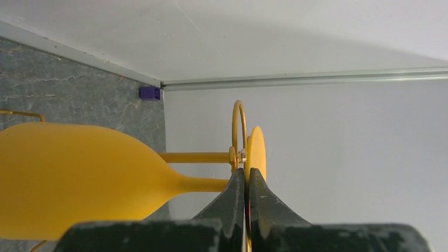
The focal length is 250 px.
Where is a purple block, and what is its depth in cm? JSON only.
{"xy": [149, 91], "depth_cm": 65.0}
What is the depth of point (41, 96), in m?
0.39
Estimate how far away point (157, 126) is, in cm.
74.0
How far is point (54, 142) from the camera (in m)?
0.15
